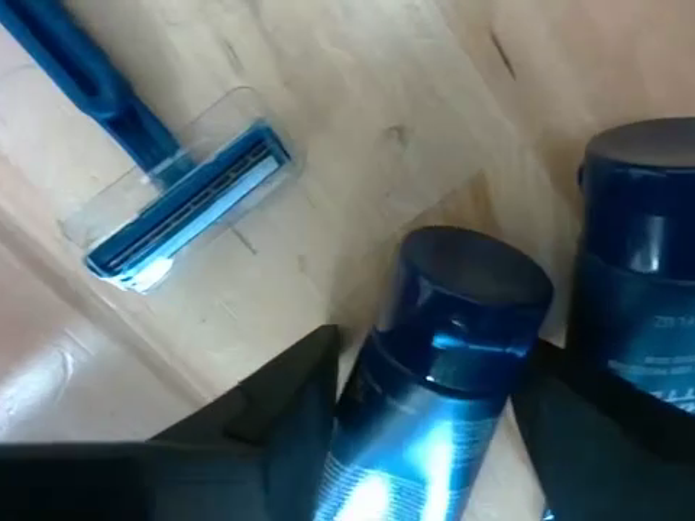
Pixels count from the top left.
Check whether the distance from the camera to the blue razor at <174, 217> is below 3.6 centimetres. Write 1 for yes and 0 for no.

0

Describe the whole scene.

A blue razor with a clear cover over its head lies on a pale wooden surface. Two dark blue capped containers are on the right, and the nearer one sits between the black jaws of a gripper. Light glints off the shiny blue container at the bottom.

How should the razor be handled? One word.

Carefully

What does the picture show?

A black gripper is around a shiny blue capped container on a light wooden surface, with a blue razor and another blue container nearby.

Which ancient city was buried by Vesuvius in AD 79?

Pompeii

